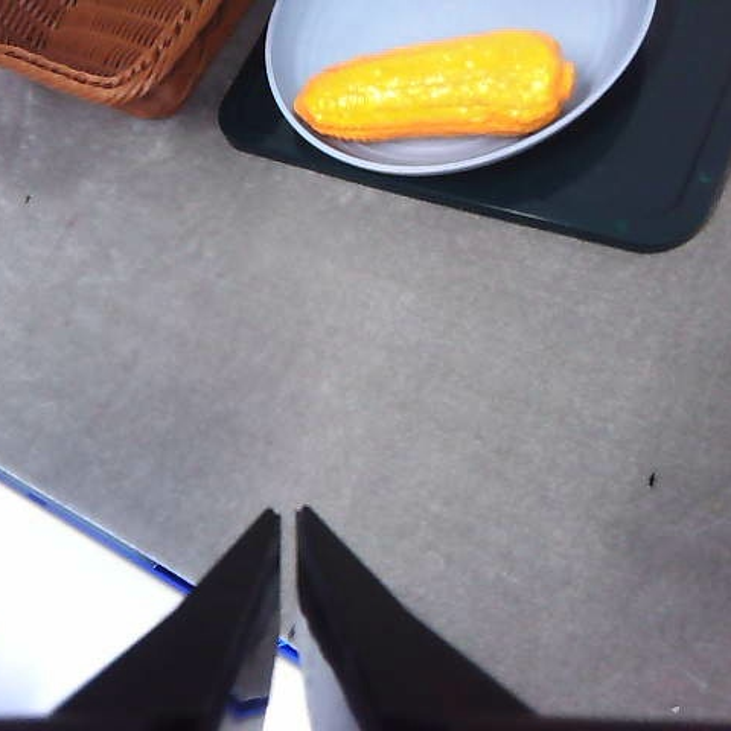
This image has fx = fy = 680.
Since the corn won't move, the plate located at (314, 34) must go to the right in the image to meet it.
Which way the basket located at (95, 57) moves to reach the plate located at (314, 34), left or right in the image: right.
